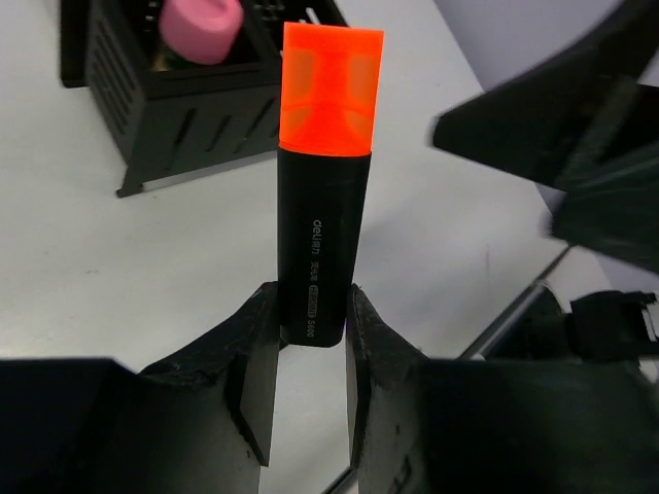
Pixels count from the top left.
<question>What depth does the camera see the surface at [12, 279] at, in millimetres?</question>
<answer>Approximately 261 millimetres</answer>
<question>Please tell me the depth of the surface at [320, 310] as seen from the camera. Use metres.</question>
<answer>Approximately 0.138 metres</answer>
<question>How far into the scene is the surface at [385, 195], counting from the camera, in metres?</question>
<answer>Approximately 0.481 metres</answer>
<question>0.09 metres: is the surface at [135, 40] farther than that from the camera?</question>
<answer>Yes</answer>
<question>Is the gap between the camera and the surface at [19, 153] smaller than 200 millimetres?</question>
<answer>No</answer>
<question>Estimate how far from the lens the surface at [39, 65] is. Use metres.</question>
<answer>Approximately 0.312 metres</answer>
